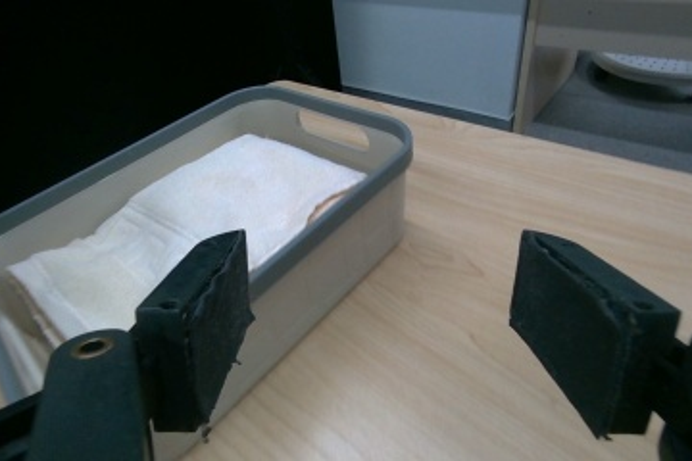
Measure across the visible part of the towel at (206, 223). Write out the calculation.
Actual span ~ 22.1 cm
Opposite edges: (37, 322), (321, 157)
Apparent span = sqrt((321 - 37)**2 + (322 - 157)**2) = 328 px
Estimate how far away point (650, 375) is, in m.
0.067
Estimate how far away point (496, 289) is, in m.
0.284
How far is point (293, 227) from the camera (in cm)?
28.8
